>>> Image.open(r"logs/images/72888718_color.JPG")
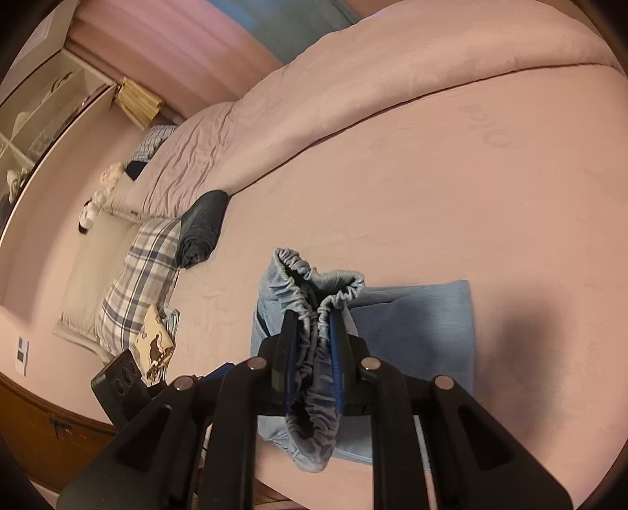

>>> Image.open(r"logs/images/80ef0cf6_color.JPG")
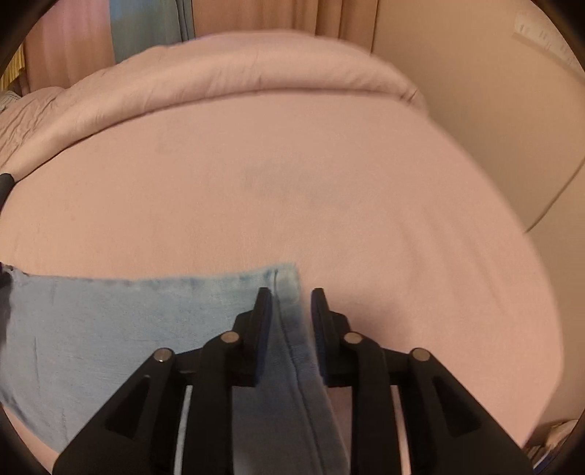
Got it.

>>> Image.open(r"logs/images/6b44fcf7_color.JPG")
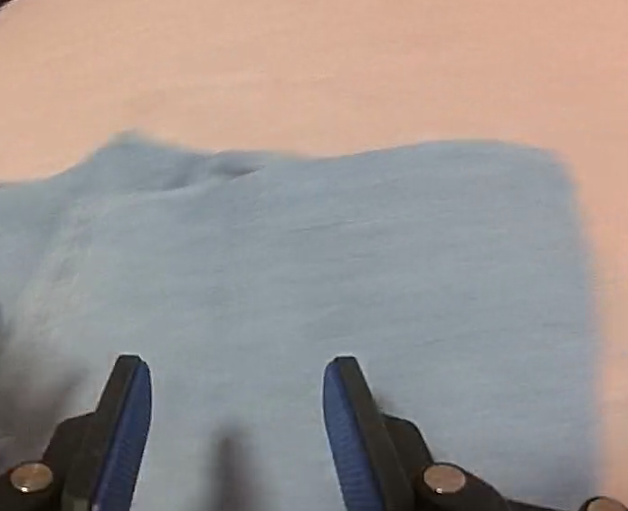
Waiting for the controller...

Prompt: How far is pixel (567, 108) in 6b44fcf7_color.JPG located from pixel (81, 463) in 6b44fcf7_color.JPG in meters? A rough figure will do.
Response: 0.24

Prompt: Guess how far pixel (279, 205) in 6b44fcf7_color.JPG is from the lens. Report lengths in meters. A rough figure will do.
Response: 0.24

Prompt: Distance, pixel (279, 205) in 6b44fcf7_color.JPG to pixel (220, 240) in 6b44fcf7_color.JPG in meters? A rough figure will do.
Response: 0.03

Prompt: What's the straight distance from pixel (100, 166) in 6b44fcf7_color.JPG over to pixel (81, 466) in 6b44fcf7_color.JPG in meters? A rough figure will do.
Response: 0.24

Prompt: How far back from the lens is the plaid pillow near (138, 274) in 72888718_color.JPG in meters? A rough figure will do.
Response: 0.71

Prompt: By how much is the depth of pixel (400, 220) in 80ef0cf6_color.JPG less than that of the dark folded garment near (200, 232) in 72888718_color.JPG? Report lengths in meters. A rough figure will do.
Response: 0.43

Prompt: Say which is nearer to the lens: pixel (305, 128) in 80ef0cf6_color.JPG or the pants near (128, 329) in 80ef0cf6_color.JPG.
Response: pants near (128, 329) in 80ef0cf6_color.JPG

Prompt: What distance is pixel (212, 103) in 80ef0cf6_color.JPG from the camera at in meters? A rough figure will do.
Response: 0.32

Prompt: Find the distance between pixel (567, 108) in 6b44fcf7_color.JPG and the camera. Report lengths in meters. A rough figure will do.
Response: 0.24

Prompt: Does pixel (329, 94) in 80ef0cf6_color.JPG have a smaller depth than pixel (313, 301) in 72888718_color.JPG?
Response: No.

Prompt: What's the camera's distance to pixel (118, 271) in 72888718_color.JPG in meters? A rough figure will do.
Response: 0.82

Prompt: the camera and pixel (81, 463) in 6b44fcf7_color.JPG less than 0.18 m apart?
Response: Yes.

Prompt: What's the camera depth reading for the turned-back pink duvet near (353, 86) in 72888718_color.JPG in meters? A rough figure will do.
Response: 0.40

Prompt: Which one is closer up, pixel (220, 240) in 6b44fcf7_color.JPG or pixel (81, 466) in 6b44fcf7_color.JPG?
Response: pixel (81, 466) in 6b44fcf7_color.JPG

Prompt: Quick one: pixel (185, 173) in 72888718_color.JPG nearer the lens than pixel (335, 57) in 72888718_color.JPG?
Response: No.

